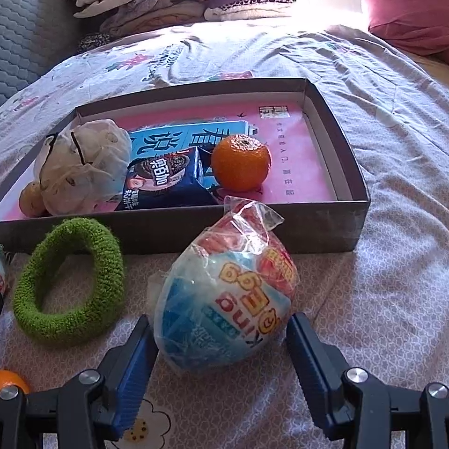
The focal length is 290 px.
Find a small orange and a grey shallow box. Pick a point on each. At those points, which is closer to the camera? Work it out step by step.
Small orange: at (242, 162), depth ~ 17.8 cm
Grey shallow box: at (315, 225), depth ~ 14.7 cm
Comparison: 14.7 < 17.8
Answer: grey shallow box
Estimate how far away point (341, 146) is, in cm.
18.7
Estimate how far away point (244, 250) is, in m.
0.106
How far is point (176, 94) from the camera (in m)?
0.309
